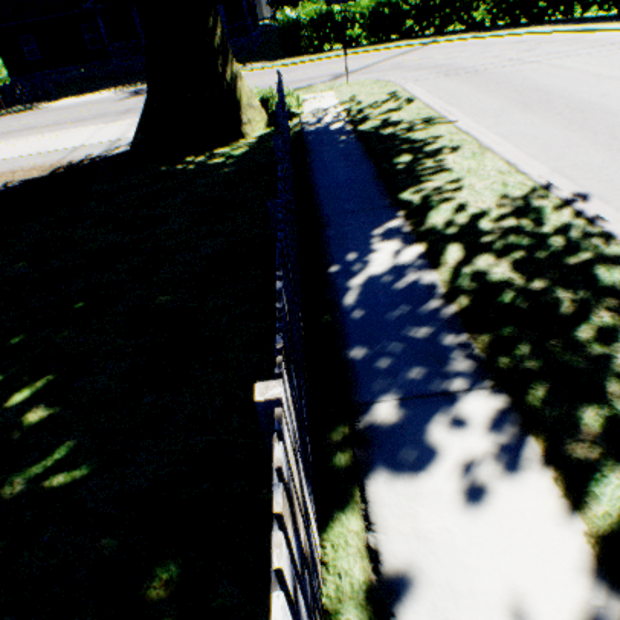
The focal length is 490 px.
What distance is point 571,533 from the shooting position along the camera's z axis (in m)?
2.59

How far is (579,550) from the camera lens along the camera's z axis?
8.22 ft

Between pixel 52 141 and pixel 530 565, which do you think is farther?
pixel 52 141

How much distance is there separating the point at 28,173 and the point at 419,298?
12515mm

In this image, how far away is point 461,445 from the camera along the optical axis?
3.22 meters

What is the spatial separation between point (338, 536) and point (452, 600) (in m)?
0.69

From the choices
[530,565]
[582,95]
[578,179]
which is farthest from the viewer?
[582,95]

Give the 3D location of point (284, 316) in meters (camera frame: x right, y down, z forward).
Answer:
(-0.15, 0.05, 2.82)

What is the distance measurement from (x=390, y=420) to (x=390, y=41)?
2838cm

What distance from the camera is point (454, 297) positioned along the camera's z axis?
4.79 m

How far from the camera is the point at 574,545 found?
8.30ft

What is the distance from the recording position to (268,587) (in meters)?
2.66

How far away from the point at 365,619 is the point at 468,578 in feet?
1.89

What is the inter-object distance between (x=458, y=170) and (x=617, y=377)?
5.16 metres

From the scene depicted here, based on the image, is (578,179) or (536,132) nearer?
(578,179)

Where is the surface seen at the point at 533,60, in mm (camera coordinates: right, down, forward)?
(7026, -7764, 16059)

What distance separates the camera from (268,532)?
2965mm

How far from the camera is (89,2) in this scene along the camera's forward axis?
33957 mm

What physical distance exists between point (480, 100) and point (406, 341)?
10.4 m

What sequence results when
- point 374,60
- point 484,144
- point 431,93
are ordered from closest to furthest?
point 484,144 < point 431,93 < point 374,60

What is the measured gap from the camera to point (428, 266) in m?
5.41

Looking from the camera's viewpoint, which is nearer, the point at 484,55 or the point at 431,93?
the point at 431,93

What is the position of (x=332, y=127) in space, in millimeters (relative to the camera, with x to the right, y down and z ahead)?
(521, -4267, 11940)
